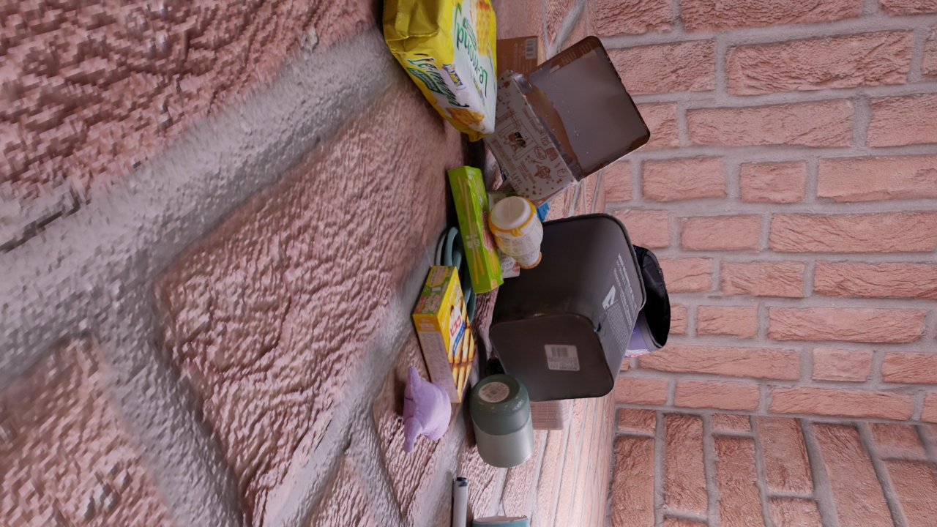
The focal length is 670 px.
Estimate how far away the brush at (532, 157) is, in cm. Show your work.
Opposite edges: (502, 95), (557, 195)
Actual size across the line of sight ≈ 17.9 cm
Apparent size = √((557 − 502)² + (195 − 95)²) = 114 px
Depth = focal length × actual size ÷ apparent size = 670 × 17.9 ÷ 114 = 105.2 cm
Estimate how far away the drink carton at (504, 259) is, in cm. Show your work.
Opposite edges: (497, 190), (508, 278)
Actual size across the line of sight ≈ 12.4 cm
Apparent size = √((508 − 497)² + (278 − 190)²) = 89 px
Depth = focal length × actual size ÷ apparent size = 670 × 12.4 ÷ 89 = 93.3 cm
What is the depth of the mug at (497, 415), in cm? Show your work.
Opposite edges: (496, 374), (506, 468)
Actual size across the line of sight ≈ 13.1 cm
Apparent size = √((506 − 496)² + (468 − 374)²) = 95 px
Depth = focal length × actual size ÷ apparent size = 670 × 13.1 ÷ 95 = 92.4 cm
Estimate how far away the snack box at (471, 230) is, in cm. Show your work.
Opposite edges: (462, 166), (489, 291)
Actual size across the line of sight ≈ 16.4 cm
Apparent size = √((489 − 462)² + (291 − 166)²) = 128 px
Depth = focal length × actual size ÷ apparent size = 670 × 16.4 ÷ 128 = 85.8 cm
